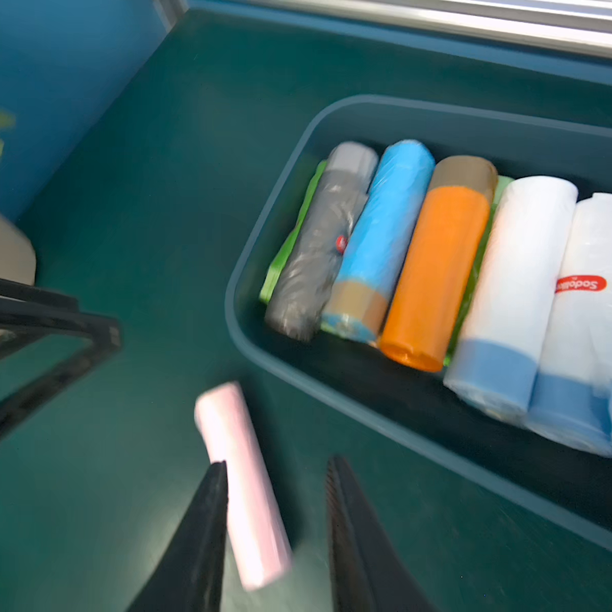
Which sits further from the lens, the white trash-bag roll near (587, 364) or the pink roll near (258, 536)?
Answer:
The pink roll.
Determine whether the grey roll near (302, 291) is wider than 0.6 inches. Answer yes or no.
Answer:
Yes.
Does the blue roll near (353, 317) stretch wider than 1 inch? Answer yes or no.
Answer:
Yes.
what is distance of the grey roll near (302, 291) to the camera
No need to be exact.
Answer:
10 inches.
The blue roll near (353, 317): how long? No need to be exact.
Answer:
6 inches.
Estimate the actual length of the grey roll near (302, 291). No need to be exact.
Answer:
6 inches.
